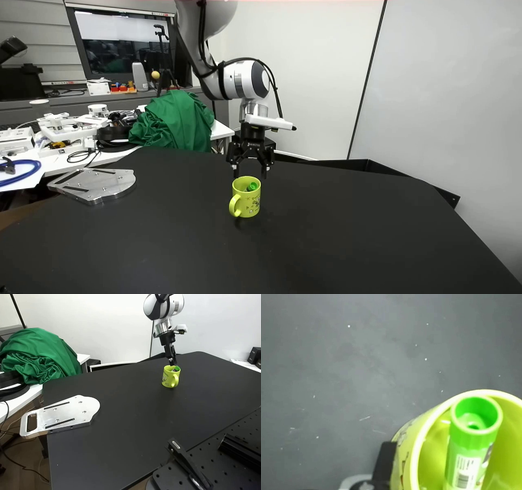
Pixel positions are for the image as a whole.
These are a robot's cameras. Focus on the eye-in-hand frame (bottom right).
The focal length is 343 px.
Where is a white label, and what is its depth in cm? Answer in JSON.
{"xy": [464, 465], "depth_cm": 18.7}
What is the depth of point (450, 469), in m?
0.199
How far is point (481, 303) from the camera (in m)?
0.301
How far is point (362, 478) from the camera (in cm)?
25.6
